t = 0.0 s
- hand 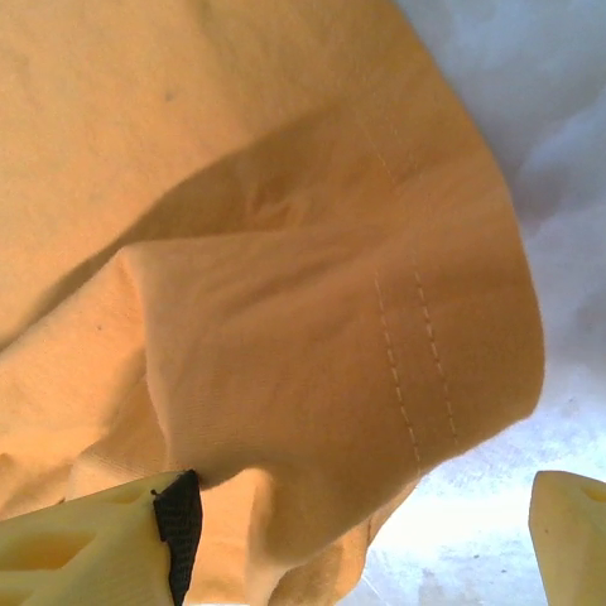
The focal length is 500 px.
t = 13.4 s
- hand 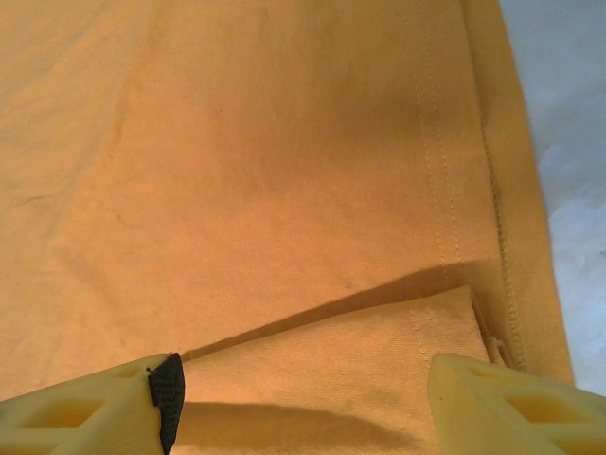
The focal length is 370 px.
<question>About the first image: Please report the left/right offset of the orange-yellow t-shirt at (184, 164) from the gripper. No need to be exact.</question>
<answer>left by 0.05 m</answer>
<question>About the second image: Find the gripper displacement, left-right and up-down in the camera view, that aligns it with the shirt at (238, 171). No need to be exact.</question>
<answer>left by 0.03 m, up by 0.02 m</answer>
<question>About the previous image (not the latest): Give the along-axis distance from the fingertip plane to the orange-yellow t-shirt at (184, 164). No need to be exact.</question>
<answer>0.09 m</answer>
